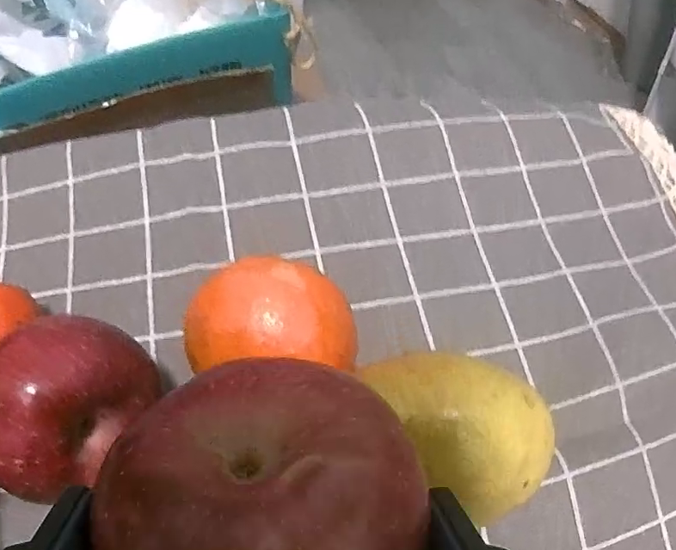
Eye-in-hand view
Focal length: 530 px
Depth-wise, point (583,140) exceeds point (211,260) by 4.0 cm.
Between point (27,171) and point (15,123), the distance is 19.0 cm.
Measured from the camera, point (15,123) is 39.2 cm away.
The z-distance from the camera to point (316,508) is 8.2 cm.
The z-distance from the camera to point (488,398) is 15.6 cm.
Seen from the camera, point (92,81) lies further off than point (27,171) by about 14.2 cm.
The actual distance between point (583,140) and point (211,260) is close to 22.5 cm.
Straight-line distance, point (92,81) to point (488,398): 40.5 cm.
